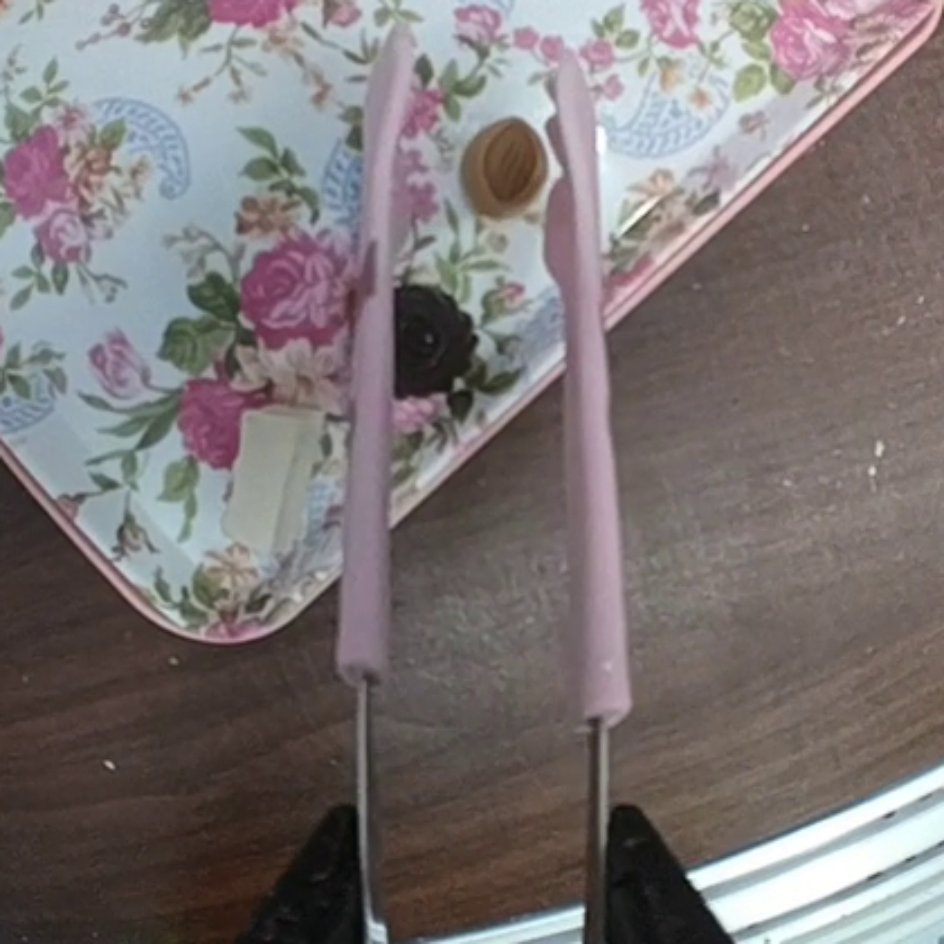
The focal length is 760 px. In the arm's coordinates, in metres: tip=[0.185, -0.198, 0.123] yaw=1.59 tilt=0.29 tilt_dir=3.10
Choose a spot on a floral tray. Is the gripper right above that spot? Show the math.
Floral tray: at (93, 147)
Spot straight below the gripper: (475, 581)
Offset right in the picture ≈ -0.107 m
Offset up in the picture ≈ 0.123 m
Picture right, in the arm's axes = (cos(yaw), sin(yaw)) = (cos(1.59), sin(1.59)) = (-0.019, 1.000)
Picture up, in the arm's axes = (-sin(yaw), cos(yaw)) = (-1.000, -0.019)
Move = offset right × picture right + offset up × picture up = -0.107 × (-0.019, 1.000) + 0.123 × (-1.000, -0.019) = (-0.121, -0.109) m
New position = tip + move = (0.185, -0.198) + (-0.121, -0.109) = (0.064, -0.307) m
Distance to move = √((-0.121)² + (-0.109)²) = 0.163 m
Lined up (within 0.02 m)? 0.163 ≥ 0.02, so no
